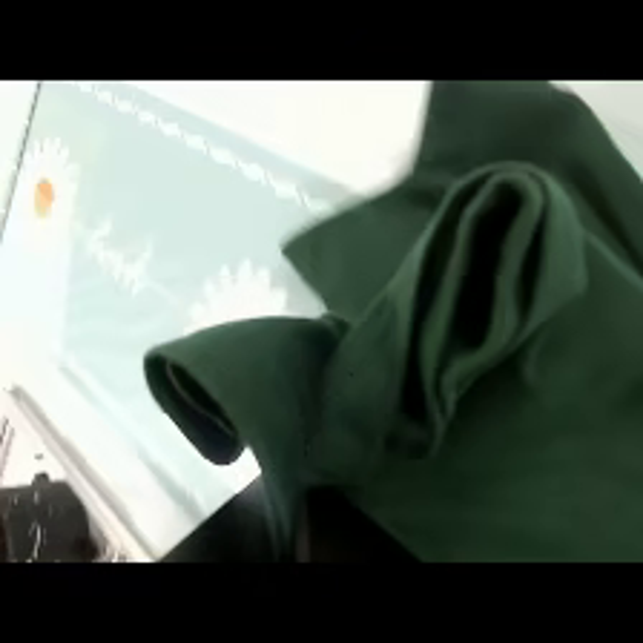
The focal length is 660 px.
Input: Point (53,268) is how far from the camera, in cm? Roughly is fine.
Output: approx. 68 cm
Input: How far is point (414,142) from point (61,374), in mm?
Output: approx. 431 mm
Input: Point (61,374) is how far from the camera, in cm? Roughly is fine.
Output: approx. 66 cm
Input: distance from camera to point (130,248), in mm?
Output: approx. 589 mm
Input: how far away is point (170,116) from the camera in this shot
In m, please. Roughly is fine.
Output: approx. 0.56 m
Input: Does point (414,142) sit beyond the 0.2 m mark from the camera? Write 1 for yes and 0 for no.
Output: 1
